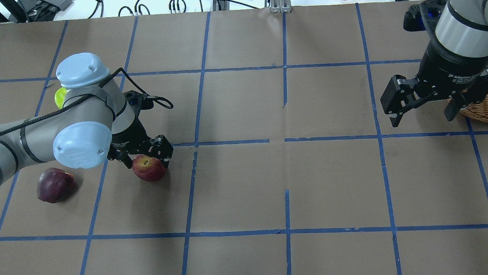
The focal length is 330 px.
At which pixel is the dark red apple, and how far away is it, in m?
(54, 185), 0.797 m
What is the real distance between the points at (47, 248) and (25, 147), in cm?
41.9
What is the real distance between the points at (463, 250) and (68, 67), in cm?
87.0
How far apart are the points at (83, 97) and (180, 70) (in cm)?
48.1
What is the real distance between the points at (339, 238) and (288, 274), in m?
0.144
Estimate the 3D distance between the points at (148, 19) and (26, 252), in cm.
75.5
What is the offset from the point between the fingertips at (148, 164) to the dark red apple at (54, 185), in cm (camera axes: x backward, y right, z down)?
2.2, -21.8, 4.9
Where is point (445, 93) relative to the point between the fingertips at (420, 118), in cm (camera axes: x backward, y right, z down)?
7.2, 0.5, -3.0
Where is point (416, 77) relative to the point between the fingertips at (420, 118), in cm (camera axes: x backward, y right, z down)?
8.3, -4.2, -5.1
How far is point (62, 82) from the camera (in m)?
0.546
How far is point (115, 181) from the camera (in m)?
0.867
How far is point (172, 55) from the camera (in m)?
1.031
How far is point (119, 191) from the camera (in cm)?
85.1
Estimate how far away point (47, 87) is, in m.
0.994
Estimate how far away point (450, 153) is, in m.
0.842
